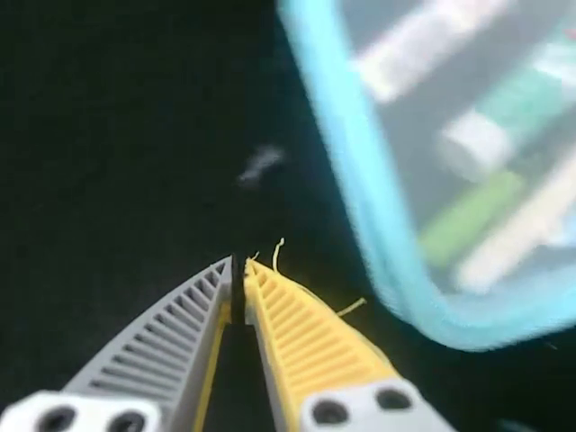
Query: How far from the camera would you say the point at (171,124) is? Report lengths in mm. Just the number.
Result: 141
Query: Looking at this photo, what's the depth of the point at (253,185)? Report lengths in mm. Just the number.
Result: 138
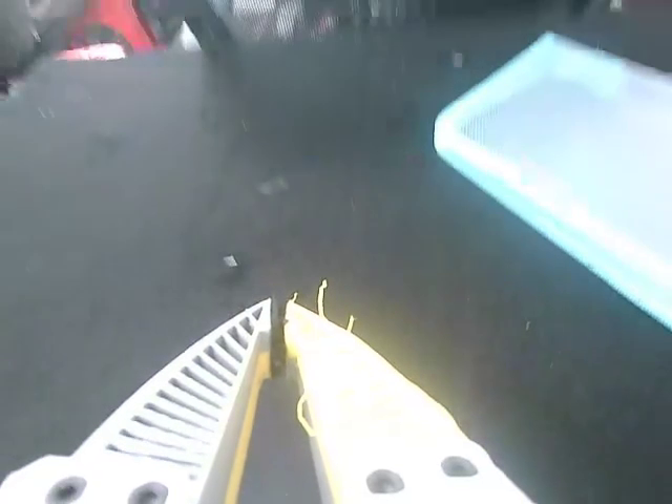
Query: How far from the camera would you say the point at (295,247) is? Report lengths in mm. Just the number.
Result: 330
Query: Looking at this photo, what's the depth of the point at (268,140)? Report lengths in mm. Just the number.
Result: 420
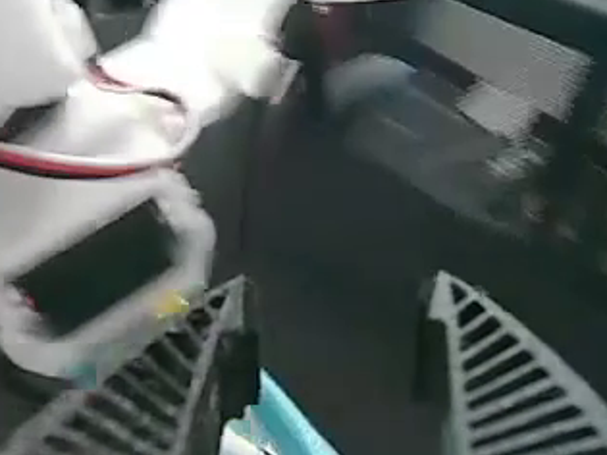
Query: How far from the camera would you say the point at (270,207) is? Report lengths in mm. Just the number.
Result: 556
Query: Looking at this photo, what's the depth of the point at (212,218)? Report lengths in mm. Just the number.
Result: 536
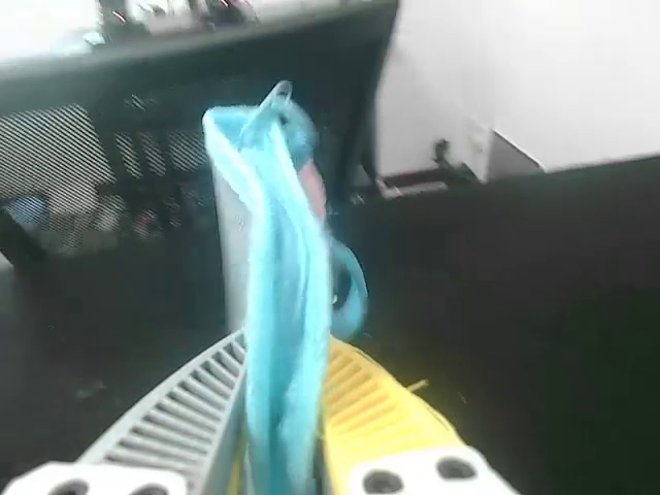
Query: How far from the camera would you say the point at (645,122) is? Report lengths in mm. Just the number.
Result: 801
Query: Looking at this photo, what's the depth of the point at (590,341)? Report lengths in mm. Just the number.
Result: 358
